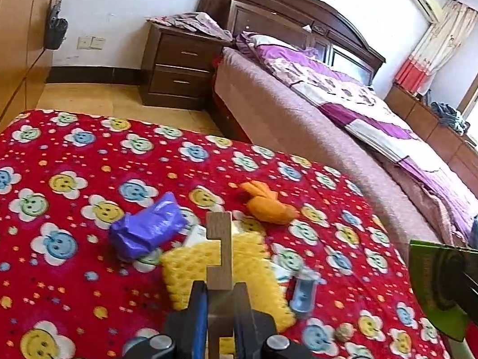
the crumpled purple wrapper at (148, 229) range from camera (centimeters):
21.1
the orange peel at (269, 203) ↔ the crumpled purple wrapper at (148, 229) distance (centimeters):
13.1
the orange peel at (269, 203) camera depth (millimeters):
283
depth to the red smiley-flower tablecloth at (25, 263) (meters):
0.170
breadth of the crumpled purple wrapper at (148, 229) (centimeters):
3.2
